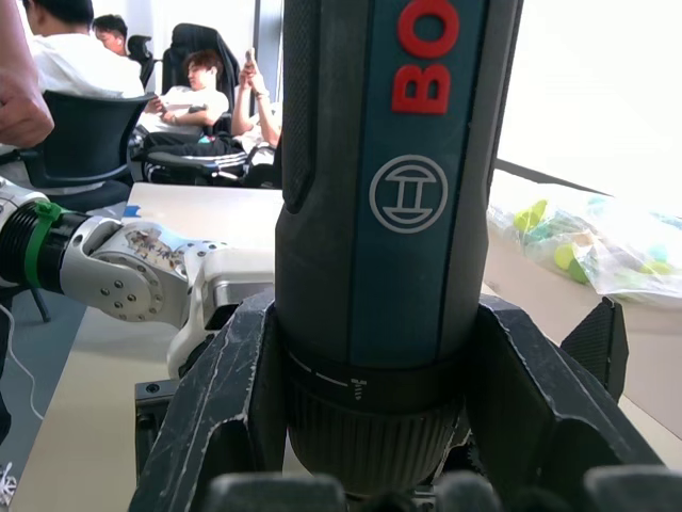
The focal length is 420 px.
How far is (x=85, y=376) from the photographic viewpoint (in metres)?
0.266

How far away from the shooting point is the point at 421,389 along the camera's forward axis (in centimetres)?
7.2

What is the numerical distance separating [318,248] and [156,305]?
24.0 cm

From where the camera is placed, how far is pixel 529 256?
1.886 ft

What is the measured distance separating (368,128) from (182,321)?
0.252 m

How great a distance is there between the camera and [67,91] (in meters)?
1.207

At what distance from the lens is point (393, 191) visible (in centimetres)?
6.1

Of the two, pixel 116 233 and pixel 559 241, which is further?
pixel 559 241

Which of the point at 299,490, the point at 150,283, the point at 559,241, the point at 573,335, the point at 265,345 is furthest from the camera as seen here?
the point at 559,241

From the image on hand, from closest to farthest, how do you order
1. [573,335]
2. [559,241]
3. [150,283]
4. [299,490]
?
[299,490] < [573,335] < [150,283] < [559,241]

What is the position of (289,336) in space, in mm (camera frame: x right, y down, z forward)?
(-10, 14, 74)

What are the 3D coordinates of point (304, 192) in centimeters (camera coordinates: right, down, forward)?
(-0.6, -1.0, 6.4)

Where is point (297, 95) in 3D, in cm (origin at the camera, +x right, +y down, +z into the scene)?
(-0.7, -2.4, 6.3)

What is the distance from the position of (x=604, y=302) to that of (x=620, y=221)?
519mm

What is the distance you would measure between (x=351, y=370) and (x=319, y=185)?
0.031 metres

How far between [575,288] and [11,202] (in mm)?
548

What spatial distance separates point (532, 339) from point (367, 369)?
27 mm

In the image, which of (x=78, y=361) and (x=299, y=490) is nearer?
(x=299, y=490)

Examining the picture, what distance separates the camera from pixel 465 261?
0.220ft

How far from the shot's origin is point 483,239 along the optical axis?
0.068 meters

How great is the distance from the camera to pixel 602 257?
1.607 feet

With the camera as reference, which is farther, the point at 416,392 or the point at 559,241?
the point at 559,241

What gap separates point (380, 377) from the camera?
7.0cm
